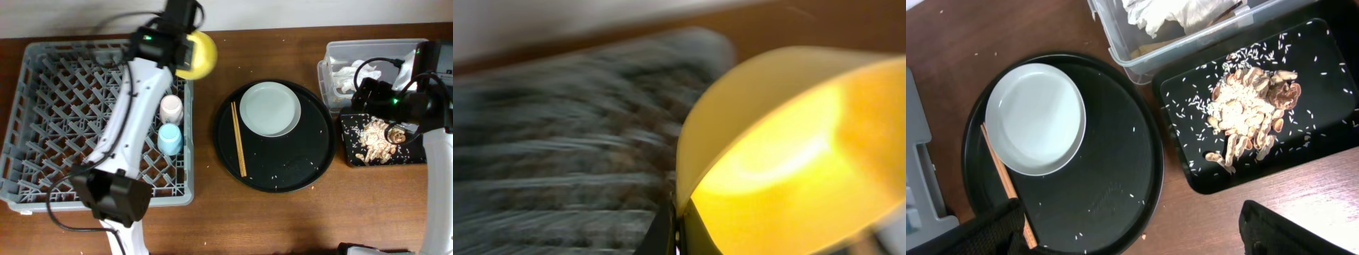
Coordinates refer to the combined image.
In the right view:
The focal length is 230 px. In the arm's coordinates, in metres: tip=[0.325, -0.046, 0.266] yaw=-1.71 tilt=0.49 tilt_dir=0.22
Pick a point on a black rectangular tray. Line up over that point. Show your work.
Black rectangular tray: pixel (1302, 141)
Where the gripper would land: (1162, 155)
Error right in the picture ≈ 0.198 m
Error up in the picture ≈ 0.023 m
Picture right, in the arm's axes = (cos(yaw), sin(yaw)) = (cos(-1.71), sin(-1.71)) = (-0.139, -0.990)
Picture up, in the arm's axes = (-sin(yaw), cos(yaw)) = (0.990, -0.139)
Move = error right × picture right + error up × picture up = 0.198 × (-0.139, -0.990) + 0.023 × (0.990, -0.139) = (-0.005, -0.199) m
New position = tip + move = (0.325, -0.046) + (-0.005, -0.199) = (0.320, -0.245) m
Length of the move = √((-0.005)² + (-0.199)²) = 0.199 m
Already lined up (within 0.02 m)? 0.199 ≥ 0.02, so no
